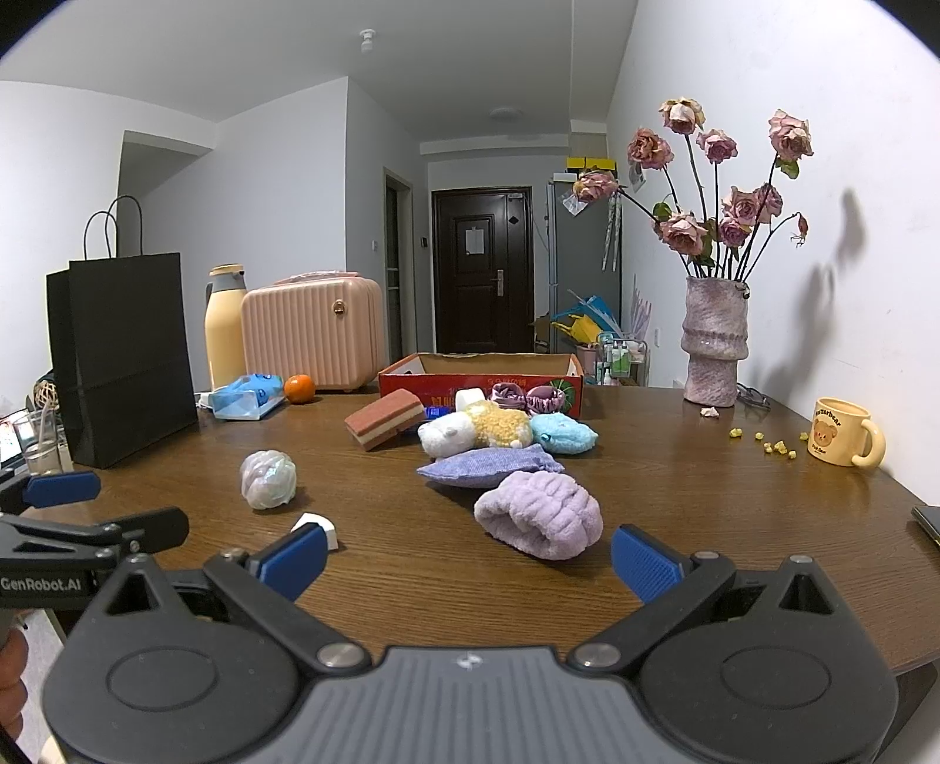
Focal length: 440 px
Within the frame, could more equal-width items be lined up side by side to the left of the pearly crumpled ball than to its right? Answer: no
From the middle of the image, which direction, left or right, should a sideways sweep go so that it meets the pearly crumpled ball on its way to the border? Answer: left
